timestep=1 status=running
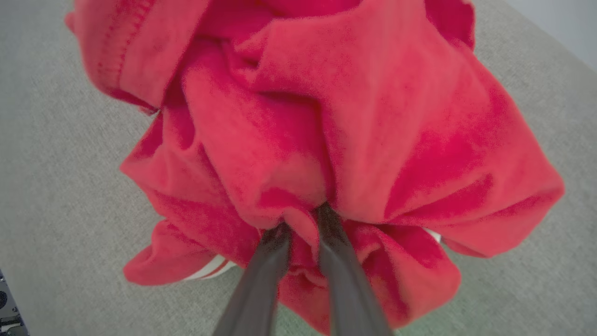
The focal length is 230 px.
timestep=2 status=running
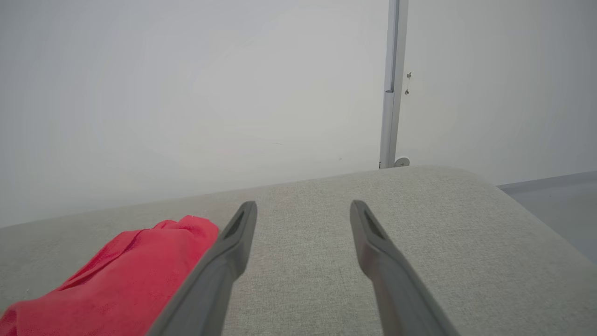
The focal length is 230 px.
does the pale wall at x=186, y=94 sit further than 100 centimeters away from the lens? No.
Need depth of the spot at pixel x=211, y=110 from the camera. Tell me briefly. Approximately 50.2 centimeters.
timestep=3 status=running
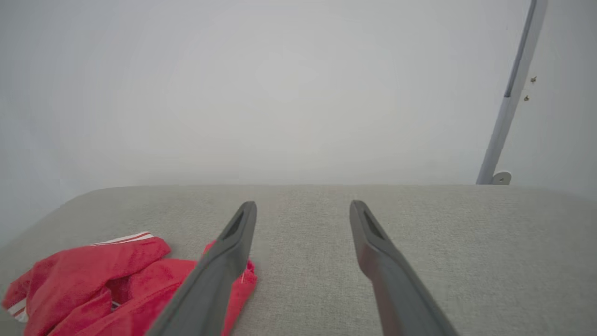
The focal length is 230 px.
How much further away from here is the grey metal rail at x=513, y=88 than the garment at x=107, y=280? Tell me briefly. Roughly 21.6 centimeters.
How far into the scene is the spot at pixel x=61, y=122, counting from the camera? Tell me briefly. 66.5 centimeters, roughly.
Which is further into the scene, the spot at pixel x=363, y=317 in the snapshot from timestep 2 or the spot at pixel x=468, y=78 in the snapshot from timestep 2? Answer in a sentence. The more distant is the spot at pixel x=468, y=78 in the snapshot from timestep 2.
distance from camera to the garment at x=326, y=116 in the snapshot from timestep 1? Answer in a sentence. Its depth is about 6.3 centimeters.
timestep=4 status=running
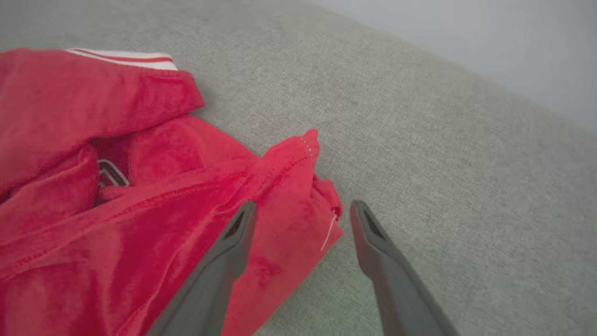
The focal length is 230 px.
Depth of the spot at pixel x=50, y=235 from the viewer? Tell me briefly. Approximately 10.8 centimeters.
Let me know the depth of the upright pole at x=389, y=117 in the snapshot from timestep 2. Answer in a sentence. The camera is 59.0 centimeters from the upright pole at x=389, y=117 in the snapshot from timestep 2.
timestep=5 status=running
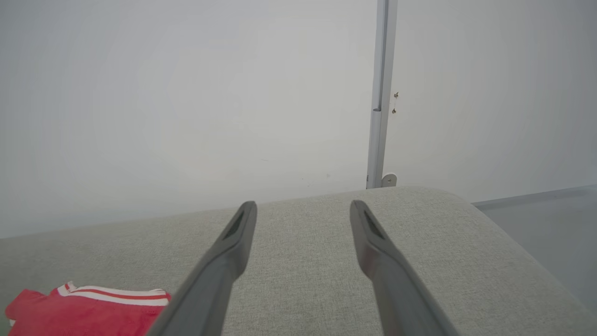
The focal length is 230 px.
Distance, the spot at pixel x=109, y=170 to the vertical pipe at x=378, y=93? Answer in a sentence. They're about 63.9 centimeters apart.
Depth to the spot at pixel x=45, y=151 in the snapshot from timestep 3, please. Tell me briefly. Somewhere near 74.3 centimeters.
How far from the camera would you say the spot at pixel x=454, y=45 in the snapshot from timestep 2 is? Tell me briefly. Approximately 52.5 centimeters.
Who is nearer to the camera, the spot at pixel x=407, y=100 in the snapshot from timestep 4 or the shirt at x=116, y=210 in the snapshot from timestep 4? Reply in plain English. Going with the shirt at x=116, y=210 in the snapshot from timestep 4.
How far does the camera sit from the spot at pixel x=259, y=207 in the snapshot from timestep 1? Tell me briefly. Estimated at 6.9 centimeters.
